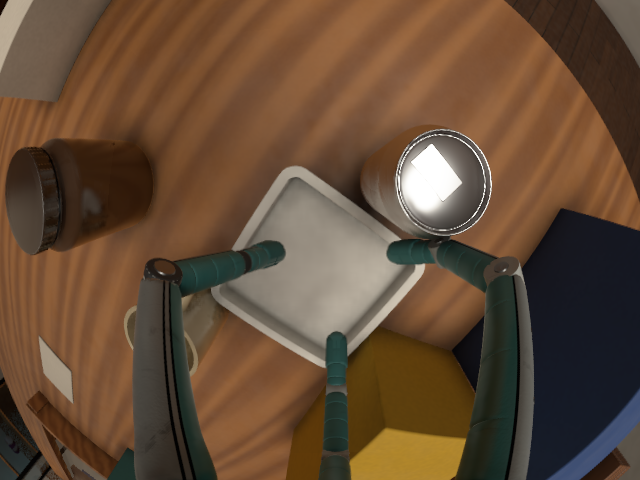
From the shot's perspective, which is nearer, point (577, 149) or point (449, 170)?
point (449, 170)

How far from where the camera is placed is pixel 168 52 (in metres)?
0.212

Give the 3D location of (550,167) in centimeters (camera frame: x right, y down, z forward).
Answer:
(26.1, -8.2, 22.1)

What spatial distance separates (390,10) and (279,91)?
14.2cm

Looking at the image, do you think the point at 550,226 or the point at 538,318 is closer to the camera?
the point at 538,318

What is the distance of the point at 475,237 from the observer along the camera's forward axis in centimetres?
24.7

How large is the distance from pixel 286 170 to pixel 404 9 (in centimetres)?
20.7

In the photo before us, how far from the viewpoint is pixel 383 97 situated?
220 mm

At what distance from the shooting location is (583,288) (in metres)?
0.159

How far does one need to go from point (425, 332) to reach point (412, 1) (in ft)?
1.174

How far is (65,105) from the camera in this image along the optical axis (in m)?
0.226

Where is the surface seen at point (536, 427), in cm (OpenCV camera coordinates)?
(16.8, 14.6, 12.6)

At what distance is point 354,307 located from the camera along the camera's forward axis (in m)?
0.268

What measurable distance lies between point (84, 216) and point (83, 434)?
0.888m

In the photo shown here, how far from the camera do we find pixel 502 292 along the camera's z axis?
6.8cm

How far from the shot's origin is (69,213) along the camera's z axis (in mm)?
143

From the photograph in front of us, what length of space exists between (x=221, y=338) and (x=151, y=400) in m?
0.276

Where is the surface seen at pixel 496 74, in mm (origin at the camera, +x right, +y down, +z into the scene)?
(183, -171, 202)

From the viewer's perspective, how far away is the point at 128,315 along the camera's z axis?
0.189 m

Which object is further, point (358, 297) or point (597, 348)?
point (358, 297)

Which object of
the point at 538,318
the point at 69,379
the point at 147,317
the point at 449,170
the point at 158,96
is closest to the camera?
the point at 147,317

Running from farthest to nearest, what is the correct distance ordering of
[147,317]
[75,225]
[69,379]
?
[69,379]
[75,225]
[147,317]

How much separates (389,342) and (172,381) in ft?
0.776
